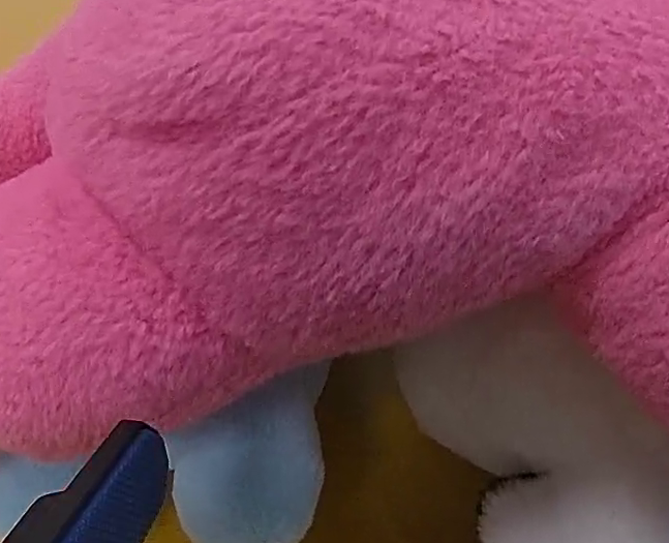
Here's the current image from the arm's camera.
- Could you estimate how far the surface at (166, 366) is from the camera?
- ~12.1 centimetres
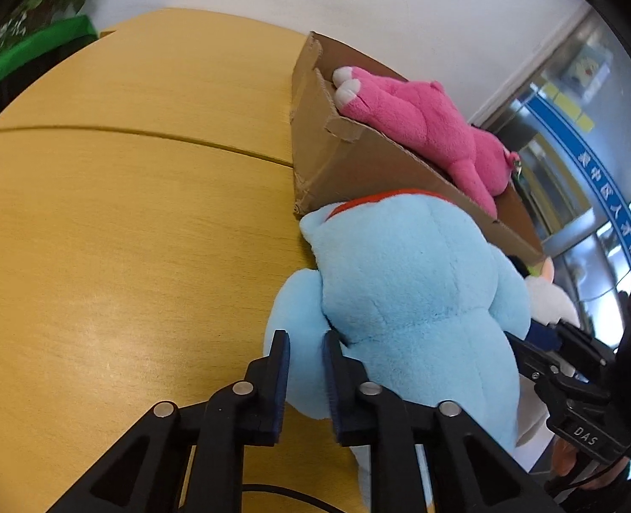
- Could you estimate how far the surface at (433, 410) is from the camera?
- ~7.0 centimetres
